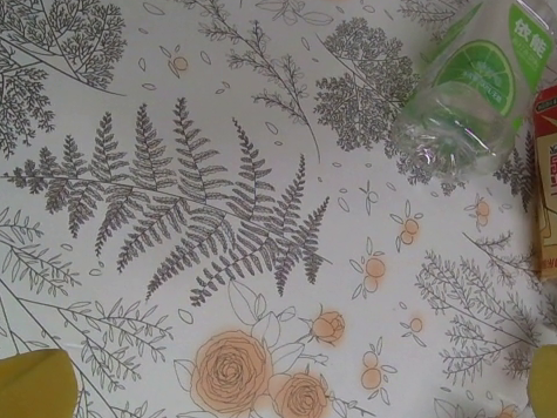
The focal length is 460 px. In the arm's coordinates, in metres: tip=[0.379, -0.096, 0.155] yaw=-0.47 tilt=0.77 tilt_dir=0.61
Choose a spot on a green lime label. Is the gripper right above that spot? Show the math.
Green lime label: pixel (480, 66)
Going straight down, the gripper lands at: (177, 331)
Gap right in the picture ≈ 0.146 m
Gap up in the picture ≈ 0.137 m
Picture right, in the arm's axes = (cos(yaw), sin(yaw)) = (cos(-0.47), sin(-0.47)) = (0.892, -0.453)
Picture up, in the arm's axes = (-sin(yaw), cos(yaw)) = (0.453, 0.892)
Move = gap right × picture right + gap up × picture up = 0.146 × (0.892, -0.453) + 0.137 × (0.453, 0.892) = (0.192, 0.056) m
New position = tip + move = (0.379, -0.096) + (0.192, 0.056) = (0.571, -0.040) m
Length of the move = √(0.192² + 0.056²) = 0.200 m
Lined up (within 0.02 m)? 0.200 ≥ 0.02, so no
